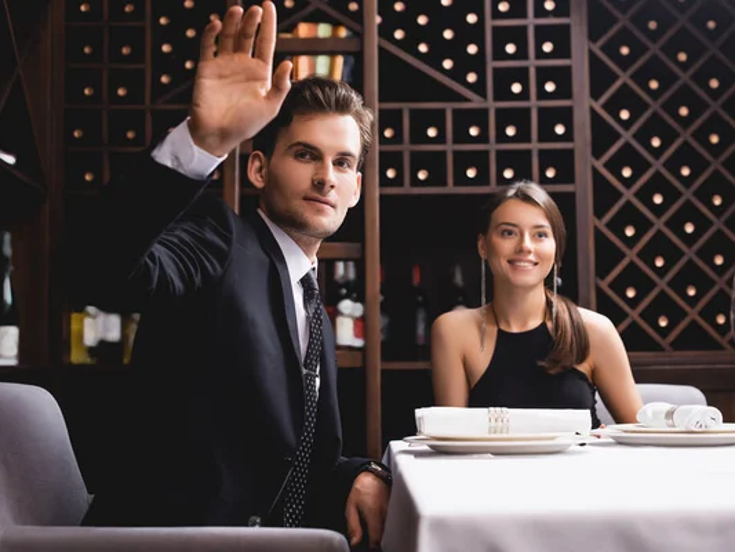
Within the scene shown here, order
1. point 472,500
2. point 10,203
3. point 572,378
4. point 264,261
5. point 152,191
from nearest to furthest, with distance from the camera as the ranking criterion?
1. point 472,500
2. point 152,191
3. point 264,261
4. point 572,378
5. point 10,203

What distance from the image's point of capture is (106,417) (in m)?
3.04

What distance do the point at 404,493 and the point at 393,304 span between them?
95.2 inches

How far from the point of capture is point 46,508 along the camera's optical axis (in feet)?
4.06

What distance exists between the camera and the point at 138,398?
1248mm

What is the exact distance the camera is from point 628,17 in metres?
3.14

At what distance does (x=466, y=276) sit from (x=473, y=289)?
0.06m

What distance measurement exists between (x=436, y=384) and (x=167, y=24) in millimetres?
1635

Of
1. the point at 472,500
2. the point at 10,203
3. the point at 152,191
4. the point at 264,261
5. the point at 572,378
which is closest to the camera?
the point at 472,500

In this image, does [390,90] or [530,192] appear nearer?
[530,192]

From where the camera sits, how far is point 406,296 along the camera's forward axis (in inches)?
129

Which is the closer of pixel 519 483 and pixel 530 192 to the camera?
pixel 519 483

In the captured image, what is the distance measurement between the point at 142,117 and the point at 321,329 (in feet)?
5.92

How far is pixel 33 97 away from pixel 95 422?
112 centimetres

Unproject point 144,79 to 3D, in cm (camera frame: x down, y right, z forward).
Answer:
(-68, -78, 307)

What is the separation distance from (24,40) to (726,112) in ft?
8.09

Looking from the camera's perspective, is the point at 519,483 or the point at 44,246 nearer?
the point at 519,483

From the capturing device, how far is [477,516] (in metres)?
0.70

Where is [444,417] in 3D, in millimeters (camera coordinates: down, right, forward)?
(170, 93, 1064)

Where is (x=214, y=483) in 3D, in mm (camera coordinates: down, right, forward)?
(288, -212, 1224)

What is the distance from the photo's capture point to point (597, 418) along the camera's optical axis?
2.22 meters

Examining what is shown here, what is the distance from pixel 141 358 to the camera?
1.26 m

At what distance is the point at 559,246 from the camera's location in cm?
242
